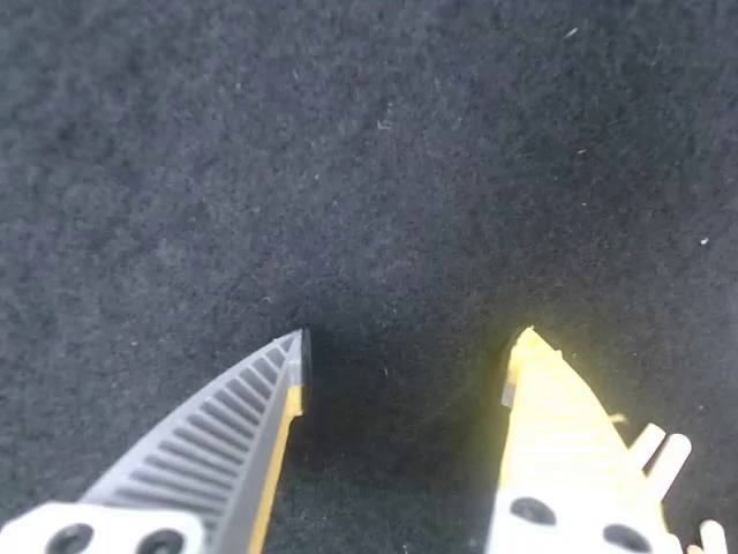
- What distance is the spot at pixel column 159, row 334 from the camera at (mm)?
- 114 mm
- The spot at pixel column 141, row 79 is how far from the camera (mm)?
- 100 mm
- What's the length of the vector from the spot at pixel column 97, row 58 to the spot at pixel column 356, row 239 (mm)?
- 61 mm
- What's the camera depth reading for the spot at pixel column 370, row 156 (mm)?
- 110 mm
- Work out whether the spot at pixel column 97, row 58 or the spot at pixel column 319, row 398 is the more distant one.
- the spot at pixel column 319, row 398
